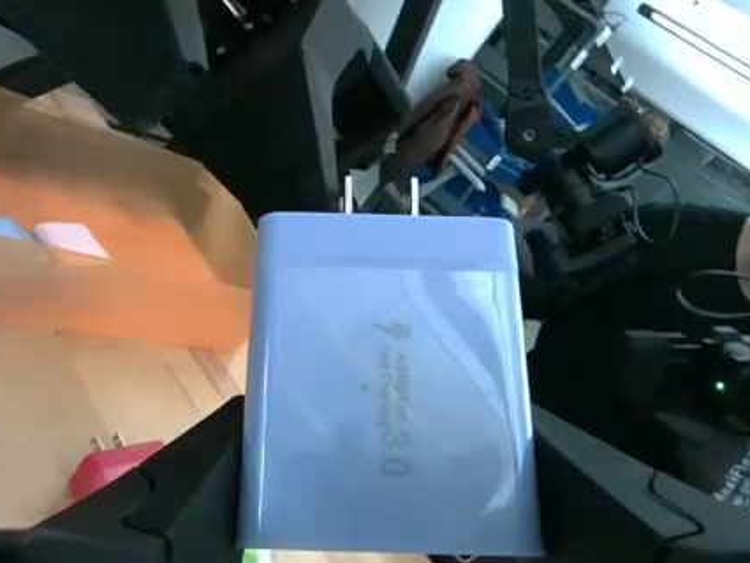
(1) width of the light blue charger @ (391, 437) in inches?
Solution: I'd put it at 1.7 inches.
(2) Range to the light blue charger @ (391, 437) in inches?
Solution: About 3.4 inches from the camera.
